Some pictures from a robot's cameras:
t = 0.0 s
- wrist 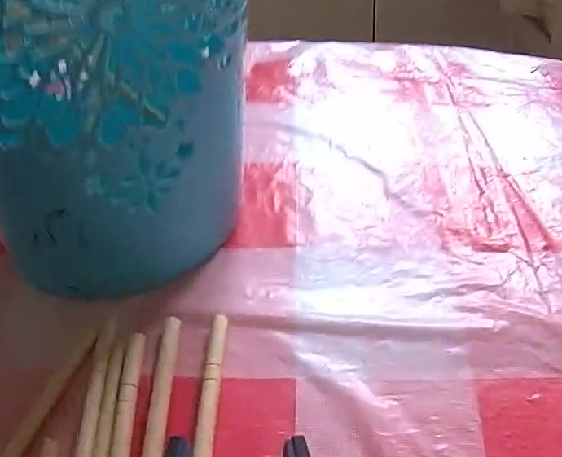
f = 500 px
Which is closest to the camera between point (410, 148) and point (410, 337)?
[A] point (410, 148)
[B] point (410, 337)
[B]
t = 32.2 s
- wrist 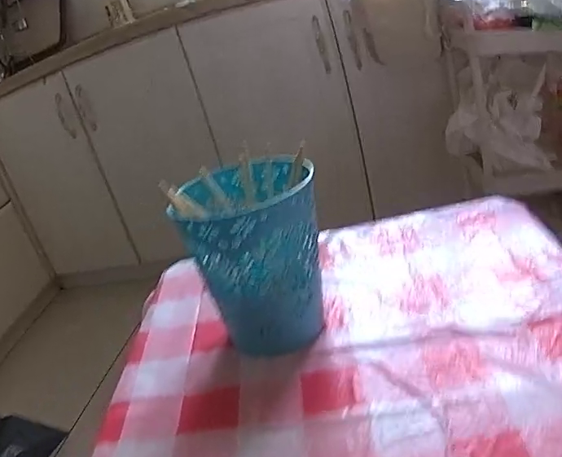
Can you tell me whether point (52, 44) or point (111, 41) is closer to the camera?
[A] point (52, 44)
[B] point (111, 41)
[B]
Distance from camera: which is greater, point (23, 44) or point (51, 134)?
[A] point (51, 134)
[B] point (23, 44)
[B]
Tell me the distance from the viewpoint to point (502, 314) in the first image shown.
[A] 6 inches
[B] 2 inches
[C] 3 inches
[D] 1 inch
[A]
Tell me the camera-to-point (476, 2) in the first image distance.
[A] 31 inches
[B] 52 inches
[A]
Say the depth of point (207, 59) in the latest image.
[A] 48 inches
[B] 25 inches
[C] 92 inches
[A]
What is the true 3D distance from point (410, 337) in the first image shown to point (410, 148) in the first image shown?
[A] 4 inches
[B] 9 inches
[A]
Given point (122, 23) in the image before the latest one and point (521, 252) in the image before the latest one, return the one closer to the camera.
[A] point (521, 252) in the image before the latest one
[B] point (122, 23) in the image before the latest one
[B]
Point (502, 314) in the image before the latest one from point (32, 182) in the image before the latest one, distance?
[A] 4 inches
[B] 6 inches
[B]
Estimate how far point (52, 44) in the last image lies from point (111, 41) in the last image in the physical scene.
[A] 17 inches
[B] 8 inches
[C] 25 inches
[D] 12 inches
[C]
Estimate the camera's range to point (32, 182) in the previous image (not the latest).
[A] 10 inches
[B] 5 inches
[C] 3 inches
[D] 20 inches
[B]
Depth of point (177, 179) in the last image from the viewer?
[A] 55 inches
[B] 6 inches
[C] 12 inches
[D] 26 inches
[A]
